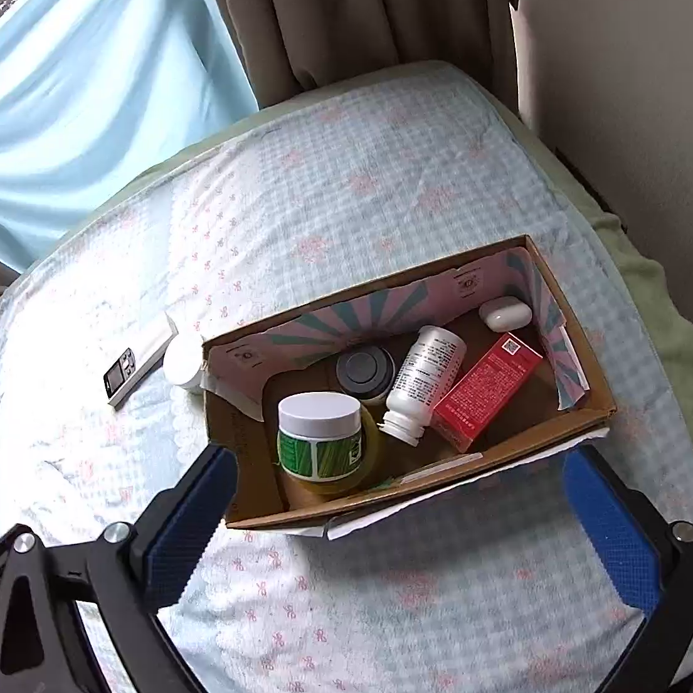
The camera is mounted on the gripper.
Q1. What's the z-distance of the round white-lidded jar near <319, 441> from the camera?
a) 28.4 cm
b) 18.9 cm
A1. a

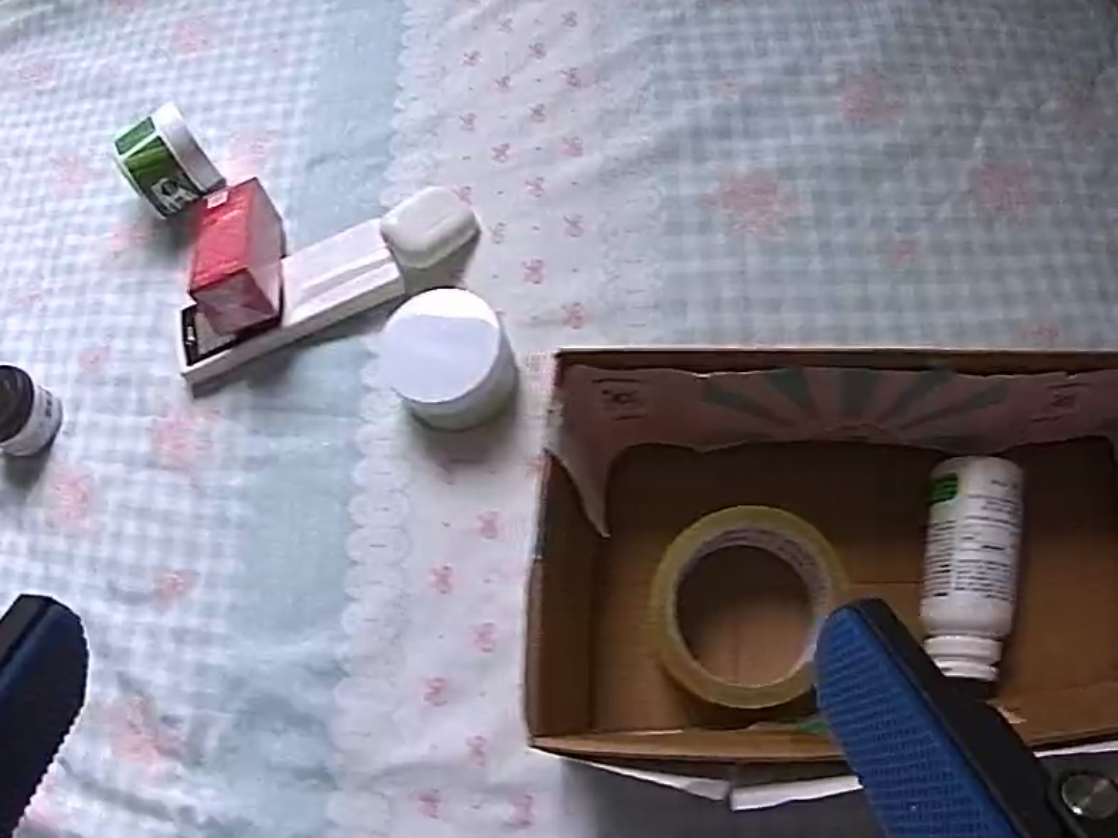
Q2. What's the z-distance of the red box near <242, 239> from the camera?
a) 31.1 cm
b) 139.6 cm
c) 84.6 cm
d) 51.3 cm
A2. d

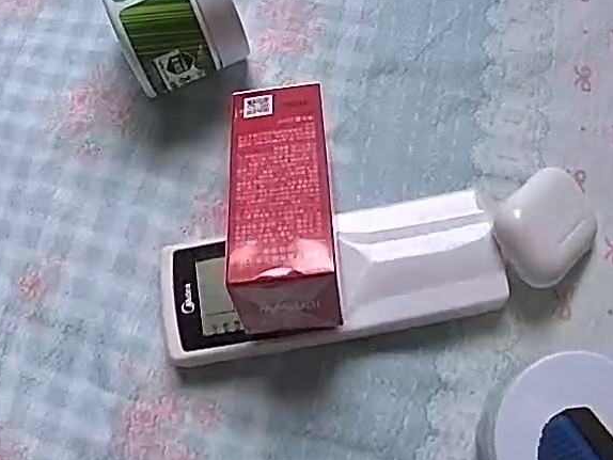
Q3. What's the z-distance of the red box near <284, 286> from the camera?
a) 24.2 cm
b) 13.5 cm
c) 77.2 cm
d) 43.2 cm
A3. a

